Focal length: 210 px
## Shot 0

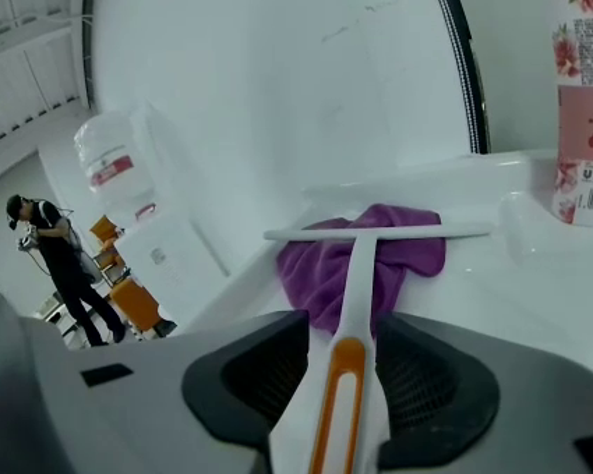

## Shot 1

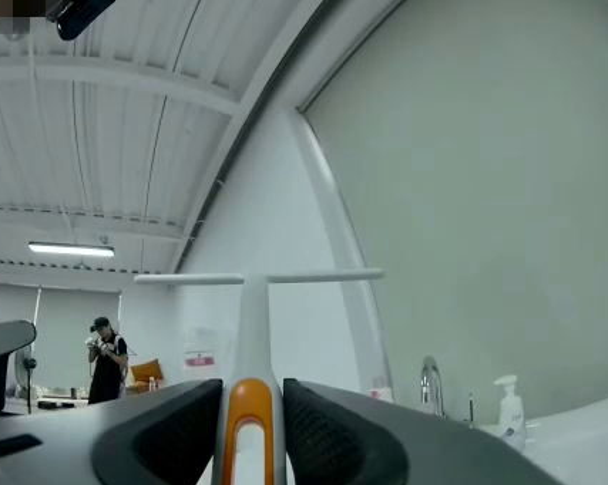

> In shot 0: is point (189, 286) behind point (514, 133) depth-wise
Yes.
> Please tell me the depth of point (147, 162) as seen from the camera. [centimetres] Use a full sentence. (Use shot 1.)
The depth of point (147, 162) is 166.1 cm.
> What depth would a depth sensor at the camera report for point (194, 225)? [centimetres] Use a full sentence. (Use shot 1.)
From the lens, point (194, 225) is about 240.3 cm away.
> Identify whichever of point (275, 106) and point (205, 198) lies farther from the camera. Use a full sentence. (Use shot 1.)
Of point (275, 106) and point (205, 198), the one sitting further away is point (205, 198).
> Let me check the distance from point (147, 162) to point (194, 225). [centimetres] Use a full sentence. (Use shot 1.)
Point (147, 162) and point (194, 225) are 94.5 cm apart.
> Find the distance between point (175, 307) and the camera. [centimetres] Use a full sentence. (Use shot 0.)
The camera depth at point (175, 307) is 90.7 cm.
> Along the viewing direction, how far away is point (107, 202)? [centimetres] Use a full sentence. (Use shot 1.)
Point (107, 202) appears at a camera distance of 182.2 cm.
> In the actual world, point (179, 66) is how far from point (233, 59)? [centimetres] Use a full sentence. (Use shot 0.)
distance from point (179, 66) to point (233, 59) is roughly 24.7 cm
